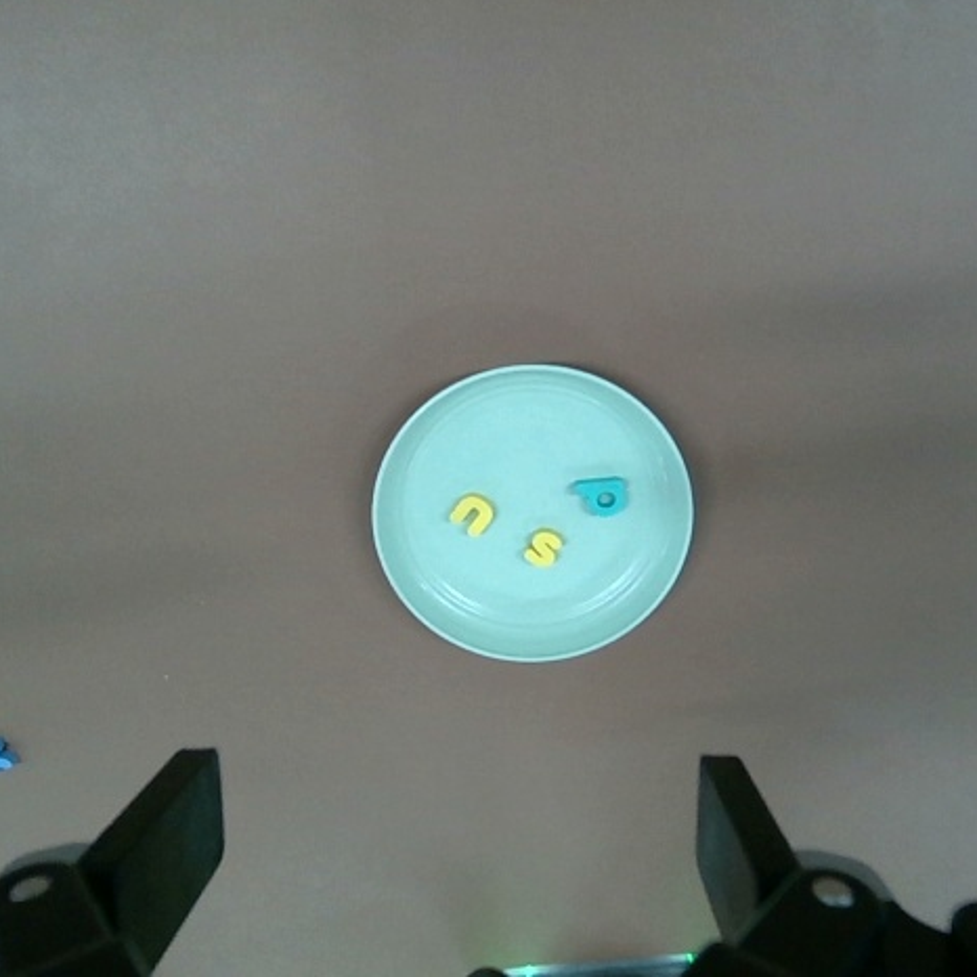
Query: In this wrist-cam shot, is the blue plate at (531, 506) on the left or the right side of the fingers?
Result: Right.
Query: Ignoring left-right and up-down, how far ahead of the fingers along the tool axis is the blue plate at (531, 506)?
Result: ~36.0 centimeters.
